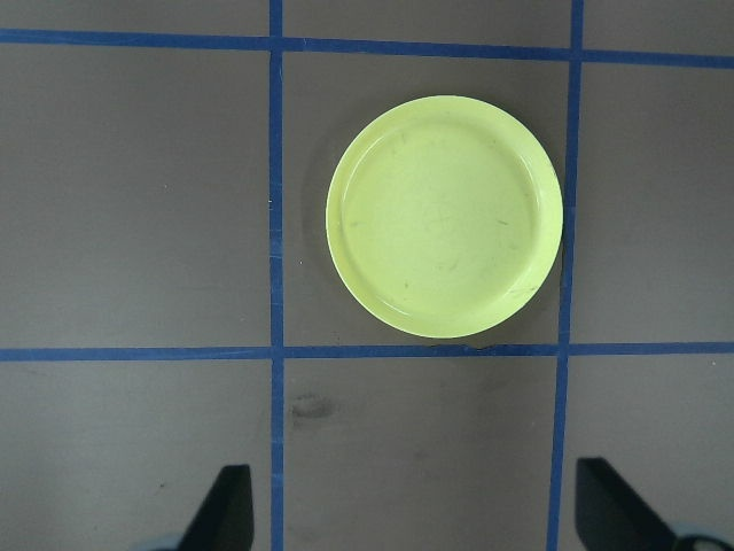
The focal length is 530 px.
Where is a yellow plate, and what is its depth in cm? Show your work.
Location: (444, 211)
Endpoints: (443, 96), (443, 336)
Size in pixels = 336 - 96 = 240 px
Real size ≈ 18.7 cm
Distance = focal length × real size / size in pixels = 530 × 18.7 / 240 = 41.3 cm
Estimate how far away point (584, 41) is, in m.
0.42
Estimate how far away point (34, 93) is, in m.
0.39
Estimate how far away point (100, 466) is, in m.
0.43
